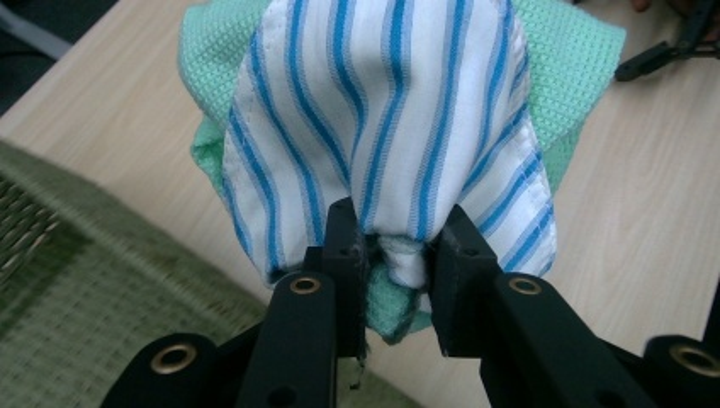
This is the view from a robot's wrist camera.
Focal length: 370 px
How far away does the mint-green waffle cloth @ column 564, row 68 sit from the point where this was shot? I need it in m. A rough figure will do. 0.10 meters
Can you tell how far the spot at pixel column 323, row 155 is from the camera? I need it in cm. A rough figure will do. 10 centimeters
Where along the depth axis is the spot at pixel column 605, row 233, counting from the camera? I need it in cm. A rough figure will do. 28 centimeters
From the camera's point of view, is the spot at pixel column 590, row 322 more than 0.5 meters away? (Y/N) N
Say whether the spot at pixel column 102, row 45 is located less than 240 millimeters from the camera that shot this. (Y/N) N
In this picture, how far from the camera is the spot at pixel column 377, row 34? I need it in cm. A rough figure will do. 8 centimeters
